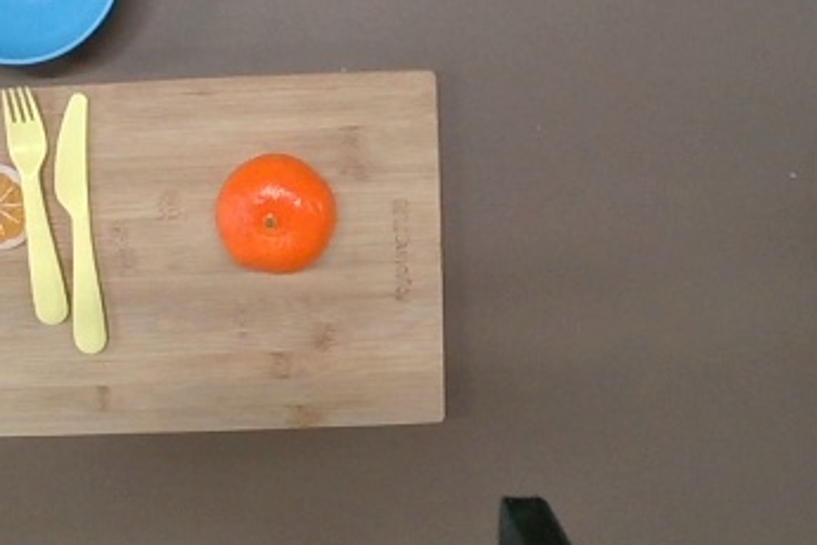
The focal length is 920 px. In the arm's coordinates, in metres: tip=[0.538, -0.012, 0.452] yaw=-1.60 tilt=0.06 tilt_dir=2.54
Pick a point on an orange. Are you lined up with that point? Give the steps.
Orange: at (273, 214)
Spot straight below the gripper: (295, 182)
Offset right in the image ≈ -0.012 m
Offset up in the image ≈ -0.018 m
Image right, in the arm's axes = (cos(yaw), sin(yaw)) = (cos(-1.60), sin(-1.60)) = (-0.029, -1.000)
Image up, in the arm's axes = (-sin(yaw), cos(yaw)) = (1.000, -0.029)
Move = offset right × image right + offset up × image up = -0.012 × (-0.029, -1.000) + (-0.018) × (1.000, -0.029) = (-0.018, 0.013) m
Goal = tip + move = (0.538, -0.012) + (-0.018, 0.013) = (0.520, 0.001) m
Length of the move = √((-0.018)² + 0.013²) = 0.022 m
Lined up (within 0.02 m)? 0.022 ≥ 0.02, so no
